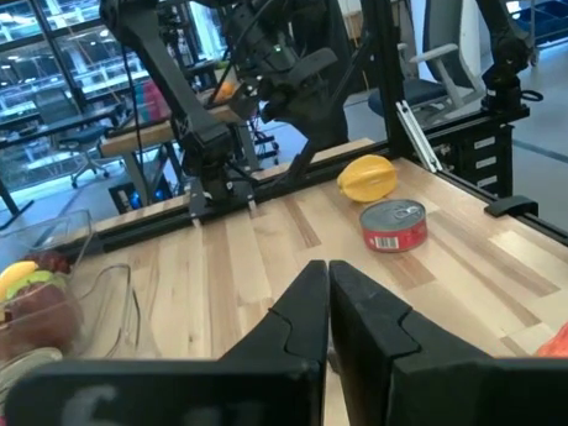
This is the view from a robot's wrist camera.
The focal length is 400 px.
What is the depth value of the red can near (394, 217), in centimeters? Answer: ~51.0cm
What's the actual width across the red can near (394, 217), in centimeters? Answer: ~7.7cm
